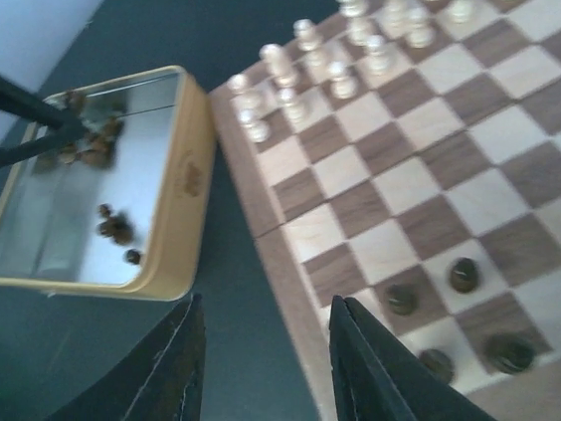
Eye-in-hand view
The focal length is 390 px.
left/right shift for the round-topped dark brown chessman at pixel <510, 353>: 10.6 cm to the right
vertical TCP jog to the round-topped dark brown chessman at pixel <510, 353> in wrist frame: 6.7 cm down
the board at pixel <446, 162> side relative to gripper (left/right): Right
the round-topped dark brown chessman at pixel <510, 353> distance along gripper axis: 4.7 cm
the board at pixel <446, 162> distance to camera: 22.6 cm
